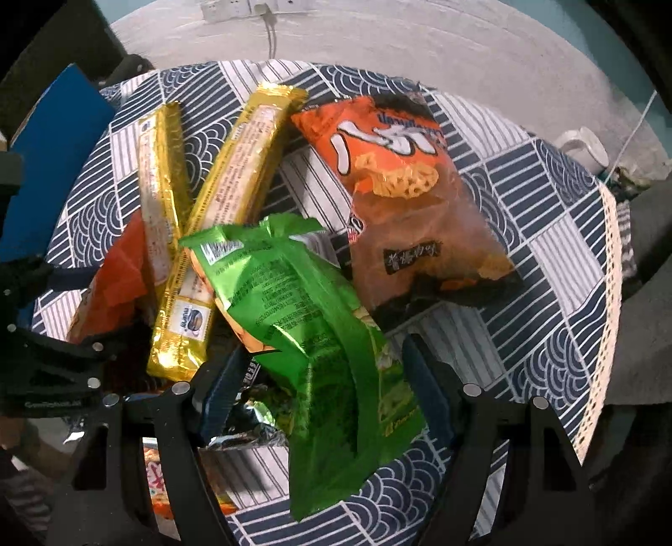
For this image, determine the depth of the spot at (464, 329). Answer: The spot at (464, 329) sits about 0.154 m away.
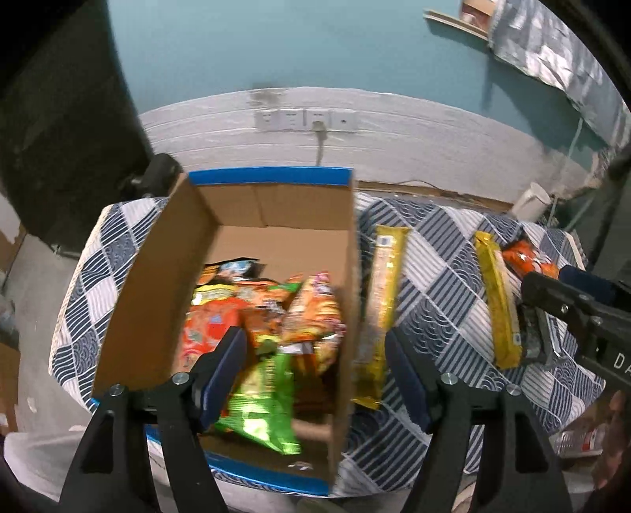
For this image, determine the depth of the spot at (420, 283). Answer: The spot at (420, 283) sits about 0.306 m away.
